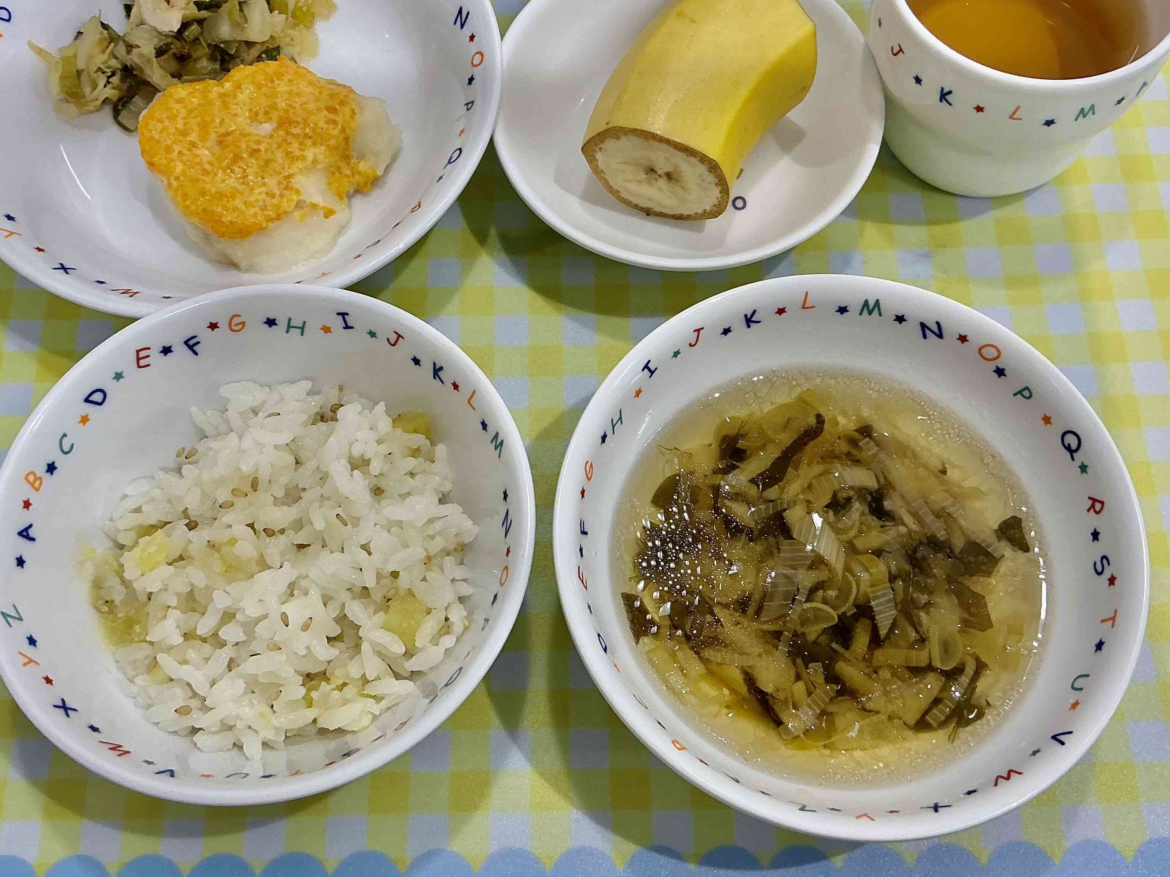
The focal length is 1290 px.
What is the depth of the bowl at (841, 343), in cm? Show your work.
Endpoints: (554, 557), (1149, 557)
Physical size ≈ 13.2 cm
Size in the image = 1149 - 554 = 595 px
Depth = focal length * physical size / size in the image = 1290 * 13.2 / 595 = 28.6 cm
